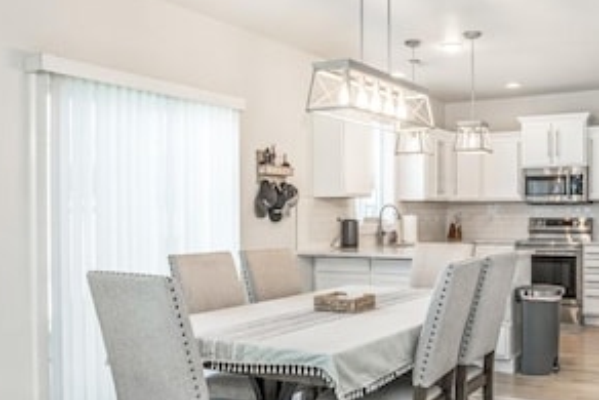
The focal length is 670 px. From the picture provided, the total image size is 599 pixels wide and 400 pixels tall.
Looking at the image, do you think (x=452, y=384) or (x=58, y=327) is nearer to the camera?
(x=452, y=384)

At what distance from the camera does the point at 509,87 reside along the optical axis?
7.21 metres

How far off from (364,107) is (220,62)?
196 cm

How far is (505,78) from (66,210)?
467 cm

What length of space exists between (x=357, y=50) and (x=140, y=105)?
6.86 ft

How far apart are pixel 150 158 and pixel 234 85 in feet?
3.27

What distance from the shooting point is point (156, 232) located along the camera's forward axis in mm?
4301

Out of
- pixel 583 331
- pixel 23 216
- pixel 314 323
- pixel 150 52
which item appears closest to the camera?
pixel 314 323

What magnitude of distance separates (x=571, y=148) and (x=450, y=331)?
5.00m

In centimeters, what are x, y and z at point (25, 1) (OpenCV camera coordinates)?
(-140, -103, 366)

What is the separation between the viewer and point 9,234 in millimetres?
3588

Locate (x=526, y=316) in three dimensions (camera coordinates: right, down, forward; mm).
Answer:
(1643, 845, 4691)

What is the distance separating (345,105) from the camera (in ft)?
10.0

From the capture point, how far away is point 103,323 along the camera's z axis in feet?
7.87

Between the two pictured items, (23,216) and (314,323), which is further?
(23,216)

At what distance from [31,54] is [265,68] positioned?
1.95 meters

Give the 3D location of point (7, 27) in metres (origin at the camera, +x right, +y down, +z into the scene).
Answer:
(-1.46, -0.87, 3.59)

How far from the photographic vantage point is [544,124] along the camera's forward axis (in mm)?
7124

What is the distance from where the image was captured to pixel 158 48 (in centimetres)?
436

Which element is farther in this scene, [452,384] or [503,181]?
[503,181]

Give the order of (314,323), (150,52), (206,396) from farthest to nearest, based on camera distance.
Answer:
(150,52) → (314,323) → (206,396)

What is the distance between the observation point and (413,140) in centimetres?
480

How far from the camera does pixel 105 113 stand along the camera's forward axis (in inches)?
157
